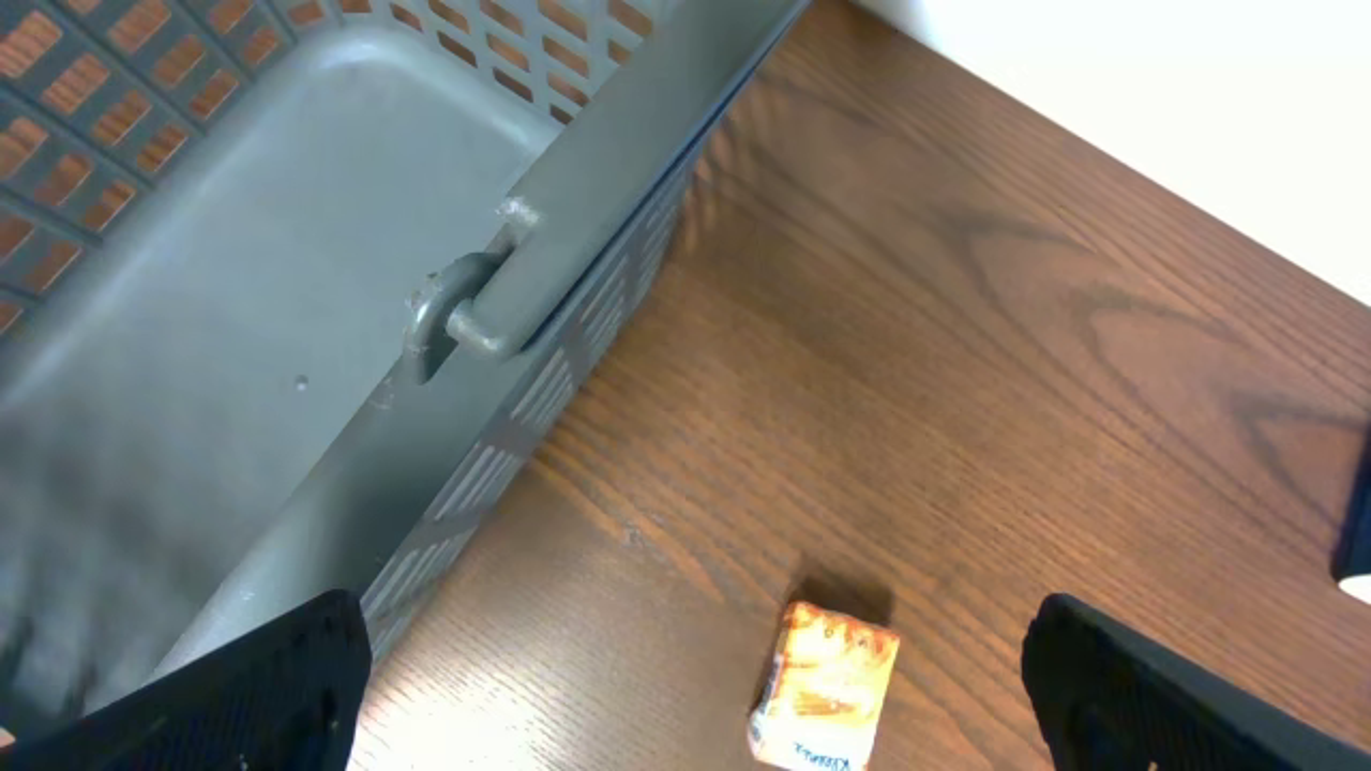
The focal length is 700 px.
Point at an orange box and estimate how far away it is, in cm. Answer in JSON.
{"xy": [817, 716], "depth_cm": 32.2}
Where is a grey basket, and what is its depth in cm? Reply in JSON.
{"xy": [330, 258], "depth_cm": 37.6}
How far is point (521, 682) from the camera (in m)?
0.347
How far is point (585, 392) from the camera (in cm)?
37.7
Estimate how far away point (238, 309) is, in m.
0.367
